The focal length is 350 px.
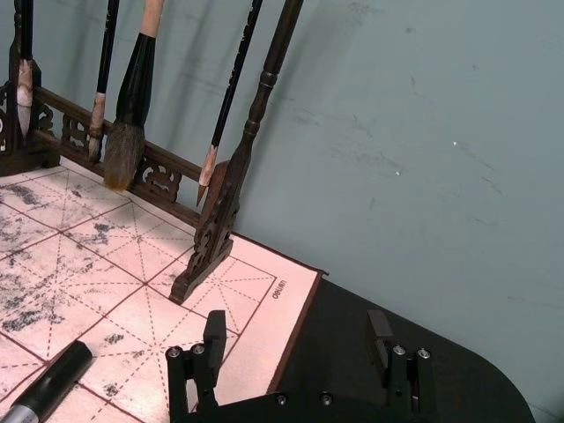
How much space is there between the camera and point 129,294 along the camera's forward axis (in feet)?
0.975

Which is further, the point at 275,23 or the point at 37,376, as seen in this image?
the point at 275,23

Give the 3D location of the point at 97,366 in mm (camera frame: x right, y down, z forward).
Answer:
(-128, 106, 236)

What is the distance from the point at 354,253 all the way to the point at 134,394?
275 mm

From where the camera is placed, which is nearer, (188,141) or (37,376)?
(37,376)

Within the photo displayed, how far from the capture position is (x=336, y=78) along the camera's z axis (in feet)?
1.193

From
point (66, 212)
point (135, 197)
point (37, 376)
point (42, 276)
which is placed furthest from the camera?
point (135, 197)

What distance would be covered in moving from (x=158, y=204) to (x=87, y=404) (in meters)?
0.177

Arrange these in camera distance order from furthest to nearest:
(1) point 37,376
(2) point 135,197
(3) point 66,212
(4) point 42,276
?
(2) point 135,197 > (3) point 66,212 > (4) point 42,276 > (1) point 37,376

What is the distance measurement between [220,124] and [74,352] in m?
0.193

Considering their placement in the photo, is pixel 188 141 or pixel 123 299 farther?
pixel 188 141

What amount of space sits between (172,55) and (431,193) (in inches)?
13.21

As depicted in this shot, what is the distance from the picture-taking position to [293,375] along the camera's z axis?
0.922 feet

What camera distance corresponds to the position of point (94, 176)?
0.434 m

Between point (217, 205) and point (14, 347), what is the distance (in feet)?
0.561

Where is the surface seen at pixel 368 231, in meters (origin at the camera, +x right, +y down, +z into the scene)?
(0.101, 0.022, 0.406)

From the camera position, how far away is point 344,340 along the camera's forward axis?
0.336 metres

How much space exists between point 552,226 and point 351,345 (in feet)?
0.794

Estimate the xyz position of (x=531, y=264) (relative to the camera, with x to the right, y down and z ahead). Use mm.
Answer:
(270, 57, 371)

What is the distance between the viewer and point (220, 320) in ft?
0.521

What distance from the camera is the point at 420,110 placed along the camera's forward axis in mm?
353

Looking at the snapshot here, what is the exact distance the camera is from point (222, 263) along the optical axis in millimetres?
378

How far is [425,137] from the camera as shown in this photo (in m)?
0.360
